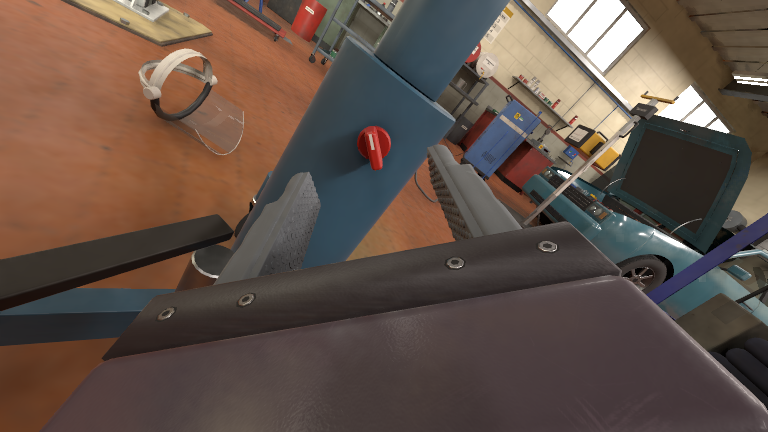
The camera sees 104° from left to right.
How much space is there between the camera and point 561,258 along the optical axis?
64 mm

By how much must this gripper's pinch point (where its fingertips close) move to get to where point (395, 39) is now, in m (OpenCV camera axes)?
(0.017, -0.119, 0.060)

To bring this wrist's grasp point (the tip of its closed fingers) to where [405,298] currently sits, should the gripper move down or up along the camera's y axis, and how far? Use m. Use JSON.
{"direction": "down", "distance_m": 0.041}

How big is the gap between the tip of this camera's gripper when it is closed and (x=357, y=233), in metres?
0.135

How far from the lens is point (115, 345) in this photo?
0.224 feet

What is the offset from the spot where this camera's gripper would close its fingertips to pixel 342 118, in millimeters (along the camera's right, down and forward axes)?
(-26, -56, 62)

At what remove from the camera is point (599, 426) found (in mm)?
37

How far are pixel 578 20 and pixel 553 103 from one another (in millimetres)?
1371

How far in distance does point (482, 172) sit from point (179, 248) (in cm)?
406.9

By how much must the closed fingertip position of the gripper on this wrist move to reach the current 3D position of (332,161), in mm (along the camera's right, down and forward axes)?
(-36, -23, 74)

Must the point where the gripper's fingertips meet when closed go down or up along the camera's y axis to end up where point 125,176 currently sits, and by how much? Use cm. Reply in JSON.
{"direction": "up", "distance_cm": 6.9}

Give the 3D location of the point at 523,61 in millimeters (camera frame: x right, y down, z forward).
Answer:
(2554, -2829, 5526)

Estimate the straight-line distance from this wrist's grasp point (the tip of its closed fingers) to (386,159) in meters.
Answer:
0.078

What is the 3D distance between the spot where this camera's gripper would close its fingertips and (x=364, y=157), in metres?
0.075

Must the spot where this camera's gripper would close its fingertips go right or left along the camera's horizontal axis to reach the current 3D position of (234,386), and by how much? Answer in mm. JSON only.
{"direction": "left", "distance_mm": 18}

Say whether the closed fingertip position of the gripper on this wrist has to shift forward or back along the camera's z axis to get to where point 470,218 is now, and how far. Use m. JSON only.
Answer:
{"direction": "back", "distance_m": 0.081}

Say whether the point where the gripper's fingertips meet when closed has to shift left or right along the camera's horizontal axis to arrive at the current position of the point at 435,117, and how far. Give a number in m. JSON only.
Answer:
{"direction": "right", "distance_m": 0.050}

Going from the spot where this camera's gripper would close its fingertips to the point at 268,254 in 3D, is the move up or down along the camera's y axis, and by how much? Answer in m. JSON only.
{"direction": "down", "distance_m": 0.037}

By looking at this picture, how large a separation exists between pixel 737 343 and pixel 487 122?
5515 mm

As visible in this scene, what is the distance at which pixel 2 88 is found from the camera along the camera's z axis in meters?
0.685
